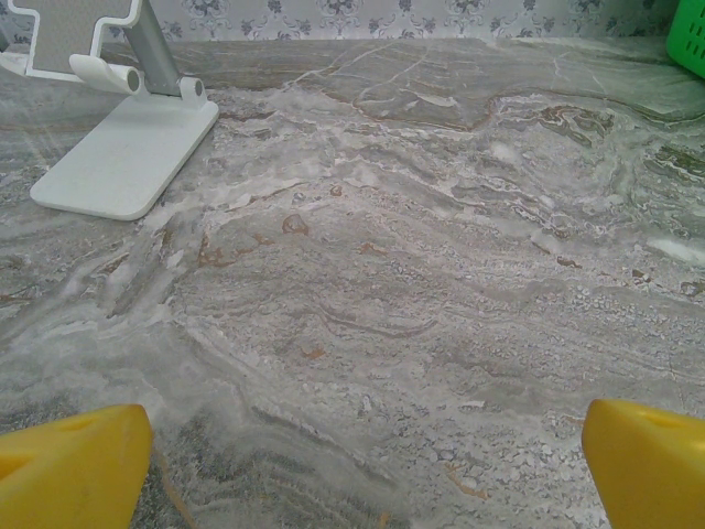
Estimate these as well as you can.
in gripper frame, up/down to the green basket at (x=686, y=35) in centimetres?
8.9 centimeters up
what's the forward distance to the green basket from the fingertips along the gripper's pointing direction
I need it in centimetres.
about 31.2 centimeters
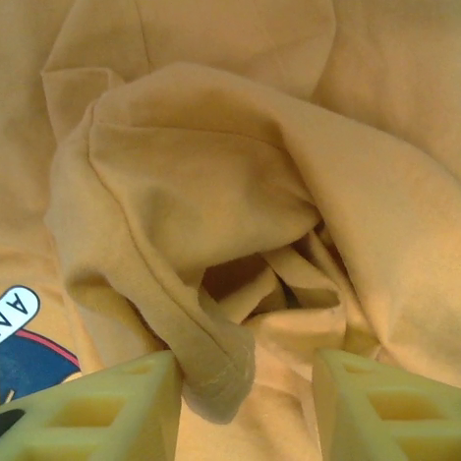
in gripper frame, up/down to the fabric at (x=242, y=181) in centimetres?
3.3 centimeters up
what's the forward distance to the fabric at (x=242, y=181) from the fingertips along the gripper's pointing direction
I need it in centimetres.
about 4.5 centimeters
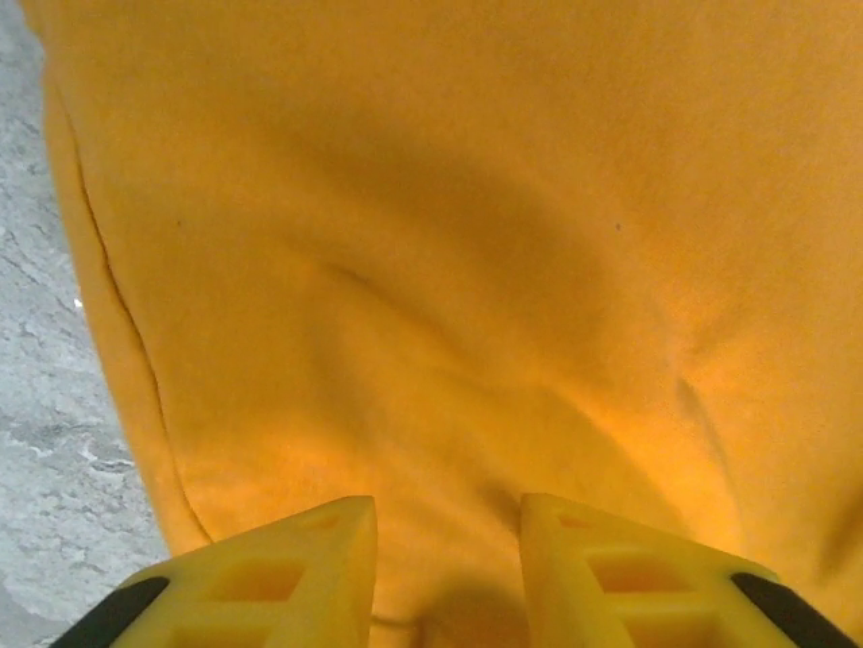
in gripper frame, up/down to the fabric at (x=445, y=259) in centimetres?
4.0 centimeters up
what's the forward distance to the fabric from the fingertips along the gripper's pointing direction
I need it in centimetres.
about 2.6 centimeters
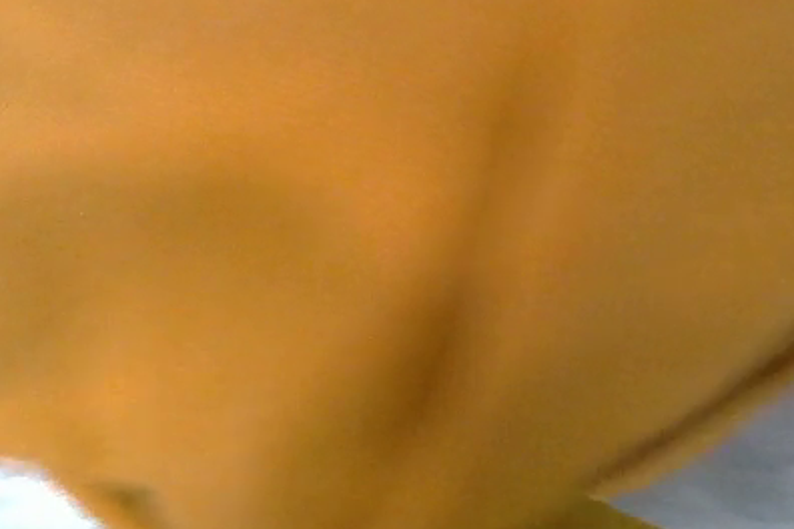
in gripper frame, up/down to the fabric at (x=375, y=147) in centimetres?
3.7 centimeters up
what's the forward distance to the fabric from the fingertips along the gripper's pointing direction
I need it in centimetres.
about 3.1 centimeters
